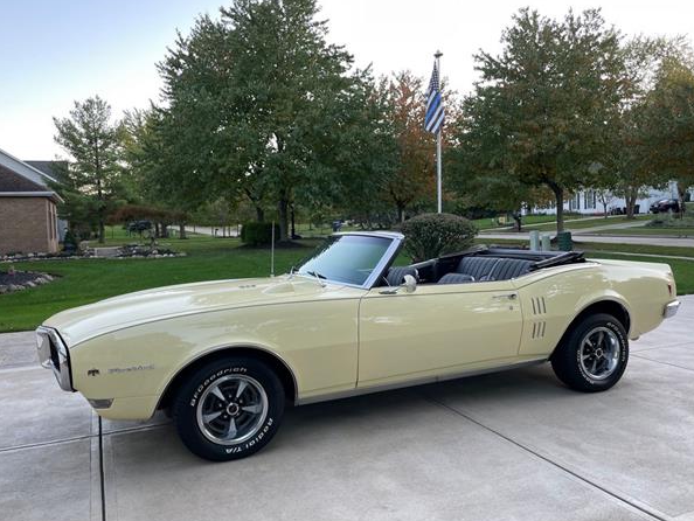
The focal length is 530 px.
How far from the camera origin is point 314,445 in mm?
3754

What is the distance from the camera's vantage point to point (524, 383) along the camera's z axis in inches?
201

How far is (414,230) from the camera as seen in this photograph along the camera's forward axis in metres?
12.8

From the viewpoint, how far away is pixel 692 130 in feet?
51.8

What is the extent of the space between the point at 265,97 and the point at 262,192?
14.6ft

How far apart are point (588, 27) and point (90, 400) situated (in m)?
24.9

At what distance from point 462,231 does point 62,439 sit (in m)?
10.1

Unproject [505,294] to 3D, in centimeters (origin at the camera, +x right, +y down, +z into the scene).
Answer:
(130, 28, 438)

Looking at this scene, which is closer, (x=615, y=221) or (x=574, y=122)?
(x=574, y=122)

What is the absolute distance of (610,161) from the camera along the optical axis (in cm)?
2227

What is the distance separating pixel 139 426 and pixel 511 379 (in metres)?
3.42

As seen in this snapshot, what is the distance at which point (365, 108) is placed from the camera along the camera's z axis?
2557 cm

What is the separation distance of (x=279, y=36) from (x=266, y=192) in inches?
291

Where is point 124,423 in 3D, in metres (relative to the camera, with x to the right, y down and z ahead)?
(-1.79, 1.31, 4.31)

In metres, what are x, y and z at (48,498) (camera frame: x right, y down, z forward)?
(-1.73, 1.38, 3.11)

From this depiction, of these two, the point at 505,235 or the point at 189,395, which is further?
the point at 505,235

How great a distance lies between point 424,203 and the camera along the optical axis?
3603 centimetres

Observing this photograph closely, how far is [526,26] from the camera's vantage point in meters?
22.6

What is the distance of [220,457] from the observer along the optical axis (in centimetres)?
348

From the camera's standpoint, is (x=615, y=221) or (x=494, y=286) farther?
(x=615, y=221)

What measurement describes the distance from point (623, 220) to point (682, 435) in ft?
162

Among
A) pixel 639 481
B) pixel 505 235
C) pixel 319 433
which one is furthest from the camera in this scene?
pixel 505 235

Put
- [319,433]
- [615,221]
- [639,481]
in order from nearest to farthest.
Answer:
[639,481], [319,433], [615,221]
